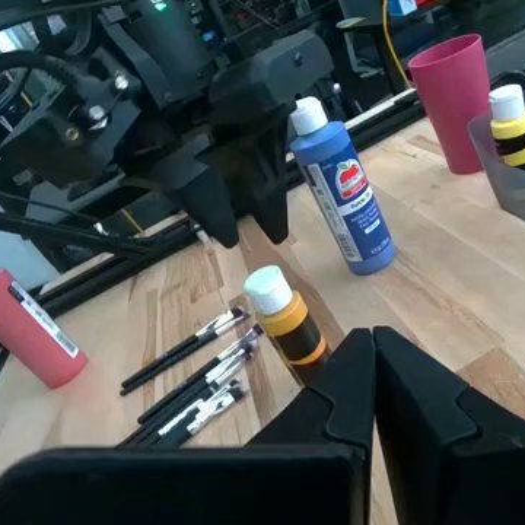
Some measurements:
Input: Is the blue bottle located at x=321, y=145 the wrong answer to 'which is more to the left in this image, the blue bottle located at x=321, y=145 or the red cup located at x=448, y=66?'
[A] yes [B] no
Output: B
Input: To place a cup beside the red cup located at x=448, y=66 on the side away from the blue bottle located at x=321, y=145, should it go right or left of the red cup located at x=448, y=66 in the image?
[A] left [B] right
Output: B
